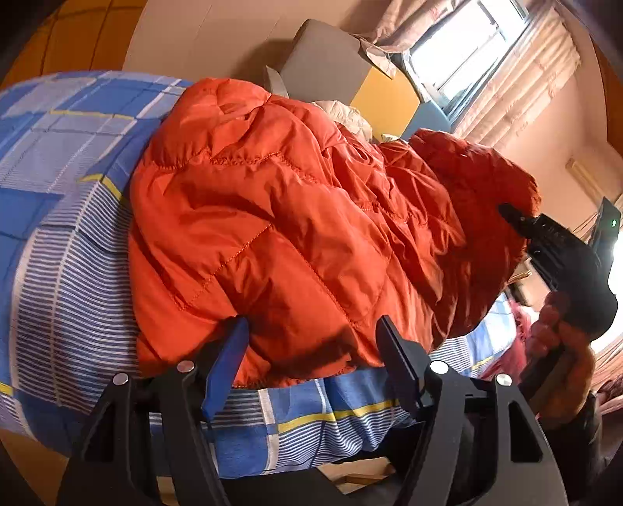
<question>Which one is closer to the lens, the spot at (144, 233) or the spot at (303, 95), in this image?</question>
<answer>spot at (144, 233)</answer>
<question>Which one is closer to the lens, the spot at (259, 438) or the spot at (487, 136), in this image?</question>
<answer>spot at (259, 438)</answer>
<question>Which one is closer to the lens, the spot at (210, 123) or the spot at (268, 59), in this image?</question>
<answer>spot at (210, 123)</answer>
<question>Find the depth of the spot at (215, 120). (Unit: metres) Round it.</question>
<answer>0.12</answer>
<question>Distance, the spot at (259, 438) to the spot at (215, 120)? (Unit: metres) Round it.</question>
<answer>0.19</answer>
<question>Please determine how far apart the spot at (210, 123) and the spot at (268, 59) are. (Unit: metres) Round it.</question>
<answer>1.29</answer>
